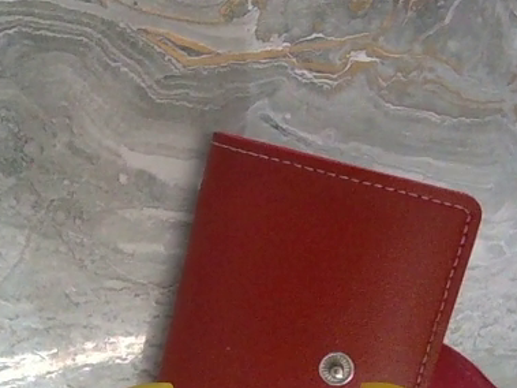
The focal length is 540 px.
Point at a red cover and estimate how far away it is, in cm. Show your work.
Location: (317, 257)
Edges: (175, 314), (429, 379)
Span in the image = sqrt((429 - 175)^2 + (379 - 314)^2) = 262 px
Real span ≈ 7.1 cm
Distance from the camera = focal length * real span / span in the image = 540 * 7.1 / 262 = 14.6 cm
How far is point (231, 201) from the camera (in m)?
0.14
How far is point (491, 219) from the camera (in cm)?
21.7
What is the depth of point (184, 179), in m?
0.15
